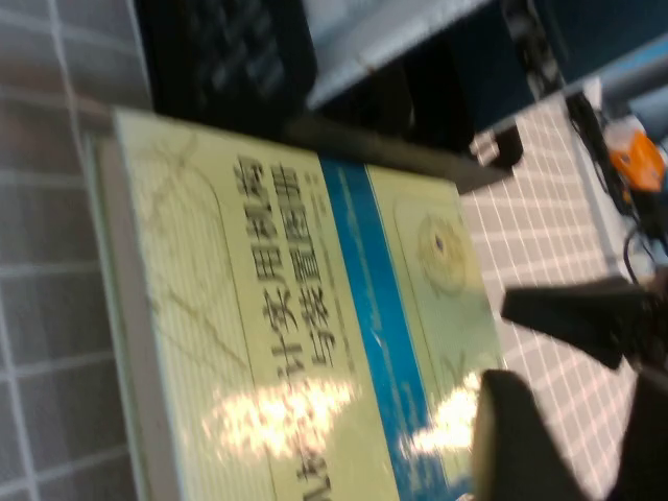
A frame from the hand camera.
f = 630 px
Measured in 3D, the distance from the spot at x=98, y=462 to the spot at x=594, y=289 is 0.289 metres.
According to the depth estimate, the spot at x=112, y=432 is 0.261 metres from the camera.
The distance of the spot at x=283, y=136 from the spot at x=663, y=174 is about 0.745 metres.
